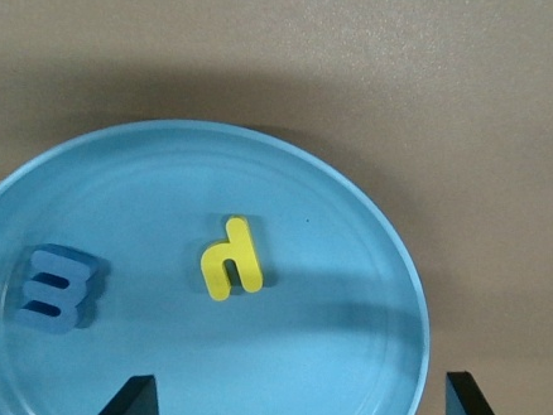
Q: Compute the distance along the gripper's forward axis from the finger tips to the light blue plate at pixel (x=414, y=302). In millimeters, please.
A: 41 millimeters
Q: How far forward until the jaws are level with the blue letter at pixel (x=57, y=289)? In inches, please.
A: 1.5 inches
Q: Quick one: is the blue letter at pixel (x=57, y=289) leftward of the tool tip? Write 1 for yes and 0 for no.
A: 1
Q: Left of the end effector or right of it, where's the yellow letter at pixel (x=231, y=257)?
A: left
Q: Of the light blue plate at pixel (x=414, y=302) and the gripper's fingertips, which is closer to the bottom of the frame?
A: the gripper's fingertips
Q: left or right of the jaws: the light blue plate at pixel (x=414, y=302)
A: right
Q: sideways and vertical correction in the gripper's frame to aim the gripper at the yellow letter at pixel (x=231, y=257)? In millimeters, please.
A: 32 millimeters left; 32 millimeters up
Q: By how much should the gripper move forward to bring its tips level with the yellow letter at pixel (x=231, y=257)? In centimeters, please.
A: 4.5 centimeters
